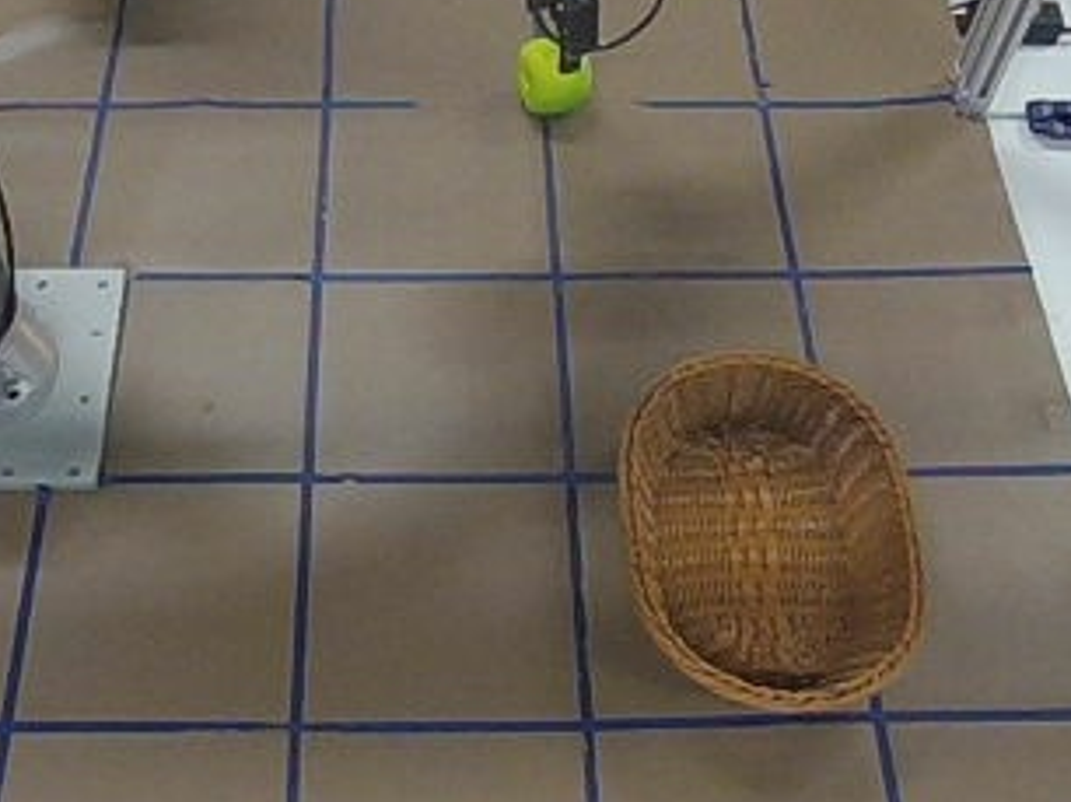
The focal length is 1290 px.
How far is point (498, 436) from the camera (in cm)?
121.0
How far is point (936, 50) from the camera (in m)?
1.455
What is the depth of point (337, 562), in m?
1.143
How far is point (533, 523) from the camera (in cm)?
115.7
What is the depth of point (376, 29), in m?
1.487
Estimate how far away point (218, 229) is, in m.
1.341
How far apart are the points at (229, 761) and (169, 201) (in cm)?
62.1
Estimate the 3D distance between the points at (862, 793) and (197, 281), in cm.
78.9
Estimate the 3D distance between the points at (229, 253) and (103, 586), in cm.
39.0
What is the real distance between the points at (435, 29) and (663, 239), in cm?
40.1
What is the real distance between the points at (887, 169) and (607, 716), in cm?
70.4
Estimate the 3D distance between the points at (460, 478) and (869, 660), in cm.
39.0
